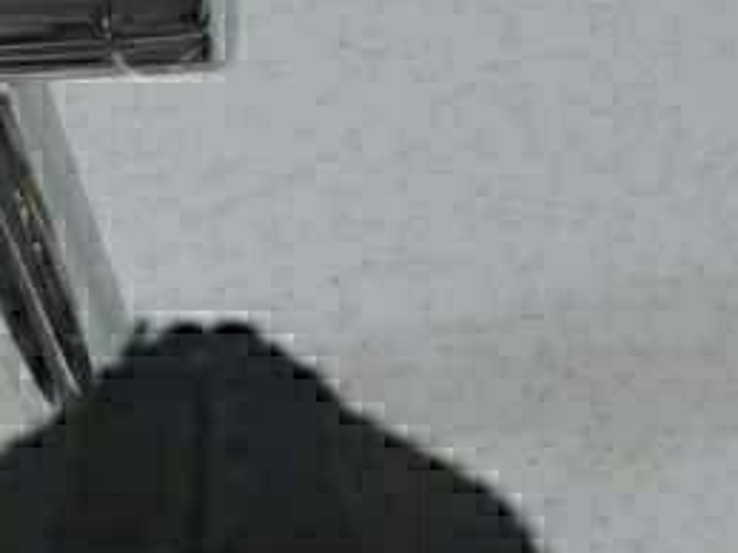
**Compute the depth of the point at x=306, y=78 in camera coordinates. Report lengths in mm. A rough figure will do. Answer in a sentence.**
Measured from the camera, the point at x=306, y=78 is 641 mm away.

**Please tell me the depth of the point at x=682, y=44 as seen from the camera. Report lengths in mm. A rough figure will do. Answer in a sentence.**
The point at x=682, y=44 lies at roughly 626 mm from the camera.

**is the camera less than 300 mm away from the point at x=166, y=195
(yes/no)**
no

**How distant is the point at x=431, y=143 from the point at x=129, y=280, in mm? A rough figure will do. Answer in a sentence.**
As the crow flies, the point at x=129, y=280 to the point at x=431, y=143 is 110 mm.

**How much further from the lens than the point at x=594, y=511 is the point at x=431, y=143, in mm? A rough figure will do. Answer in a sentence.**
The extra depth of the point at x=431, y=143 over the point at x=594, y=511 is 103 mm.

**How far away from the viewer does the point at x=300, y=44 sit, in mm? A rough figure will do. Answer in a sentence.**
The camera sees the point at x=300, y=44 at a depth of 653 mm.

